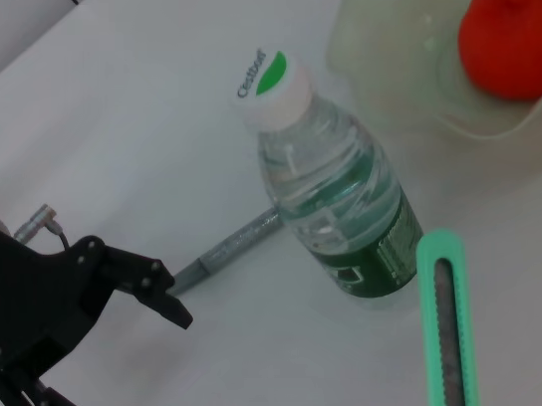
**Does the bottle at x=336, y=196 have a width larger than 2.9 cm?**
Yes

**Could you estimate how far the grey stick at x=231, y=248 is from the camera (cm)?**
42 cm

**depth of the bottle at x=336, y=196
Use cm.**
27 cm

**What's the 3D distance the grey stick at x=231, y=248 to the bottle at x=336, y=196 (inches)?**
7 in

